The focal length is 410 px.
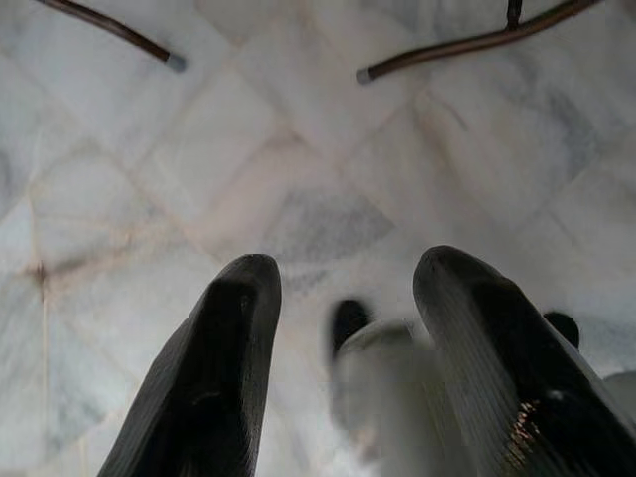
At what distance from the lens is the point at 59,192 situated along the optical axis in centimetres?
71.5

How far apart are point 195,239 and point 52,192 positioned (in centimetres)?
27.5

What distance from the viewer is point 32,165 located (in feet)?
2.390

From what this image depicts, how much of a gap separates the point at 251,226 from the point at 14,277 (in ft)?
1.377

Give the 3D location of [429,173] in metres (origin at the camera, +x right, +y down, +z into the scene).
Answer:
(0.187, -0.109, 0.682)

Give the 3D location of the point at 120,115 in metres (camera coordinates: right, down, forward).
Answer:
(-0.356, -0.222, 0.730)

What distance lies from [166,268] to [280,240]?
7.81 inches

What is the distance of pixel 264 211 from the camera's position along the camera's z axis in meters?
0.688

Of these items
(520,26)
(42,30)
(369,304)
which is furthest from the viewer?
(42,30)

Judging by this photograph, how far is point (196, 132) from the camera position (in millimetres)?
711

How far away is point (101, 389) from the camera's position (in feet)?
2.200

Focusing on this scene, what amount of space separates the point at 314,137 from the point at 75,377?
56.7cm

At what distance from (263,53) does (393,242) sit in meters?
0.406

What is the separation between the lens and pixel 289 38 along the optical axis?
2.381 ft

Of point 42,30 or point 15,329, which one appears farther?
point 42,30

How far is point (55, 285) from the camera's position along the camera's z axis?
69.4cm

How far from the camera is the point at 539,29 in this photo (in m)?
0.511

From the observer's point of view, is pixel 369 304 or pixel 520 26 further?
pixel 369 304

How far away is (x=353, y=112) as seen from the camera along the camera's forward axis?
701mm

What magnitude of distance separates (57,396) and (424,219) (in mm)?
674

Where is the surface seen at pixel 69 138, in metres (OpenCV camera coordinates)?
(-0.450, -0.181, 0.733)

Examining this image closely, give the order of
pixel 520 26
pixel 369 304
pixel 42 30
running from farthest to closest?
pixel 42 30
pixel 369 304
pixel 520 26
